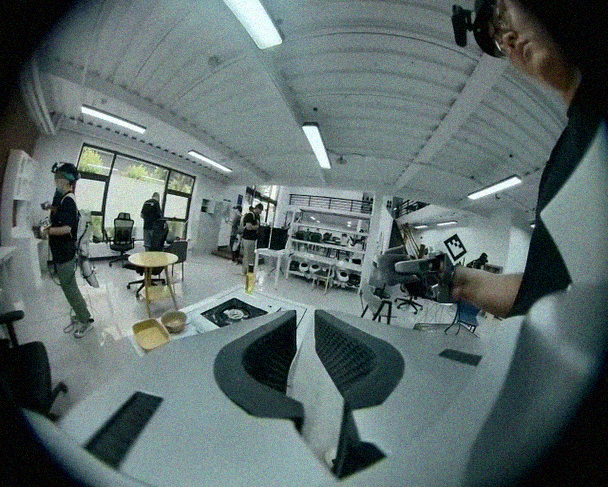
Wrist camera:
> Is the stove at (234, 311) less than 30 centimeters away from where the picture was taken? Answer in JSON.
{"estimate": false}
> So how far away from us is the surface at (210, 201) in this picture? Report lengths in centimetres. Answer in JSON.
{"estimate_cm": 427}
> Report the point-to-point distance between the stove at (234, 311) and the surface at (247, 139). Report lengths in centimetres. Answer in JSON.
{"estimate_cm": 323}
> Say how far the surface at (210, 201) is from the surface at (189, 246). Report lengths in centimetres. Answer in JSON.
{"estimate_cm": 168}
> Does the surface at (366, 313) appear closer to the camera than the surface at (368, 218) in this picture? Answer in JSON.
{"estimate": true}
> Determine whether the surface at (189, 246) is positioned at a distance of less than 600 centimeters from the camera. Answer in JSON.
{"estimate": true}
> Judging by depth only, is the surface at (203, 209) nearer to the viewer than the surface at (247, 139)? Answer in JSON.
{"estimate": false}
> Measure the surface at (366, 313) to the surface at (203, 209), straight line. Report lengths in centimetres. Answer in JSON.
{"estimate_cm": 537}
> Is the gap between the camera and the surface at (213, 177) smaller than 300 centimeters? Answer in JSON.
{"estimate": false}
